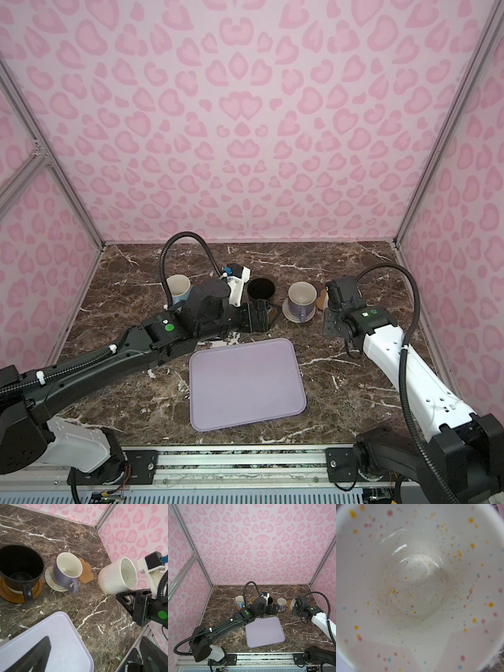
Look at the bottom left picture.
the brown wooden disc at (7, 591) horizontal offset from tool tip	Left: 23.2 centimetres.
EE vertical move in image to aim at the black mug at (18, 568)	Up.
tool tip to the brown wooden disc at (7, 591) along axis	16.4 centimetres.
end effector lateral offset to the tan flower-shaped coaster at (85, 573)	Left: 3.6 centimetres.
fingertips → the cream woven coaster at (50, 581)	29.7 centimetres.
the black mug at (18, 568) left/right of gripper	Left.
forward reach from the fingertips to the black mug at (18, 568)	20.2 centimetres.
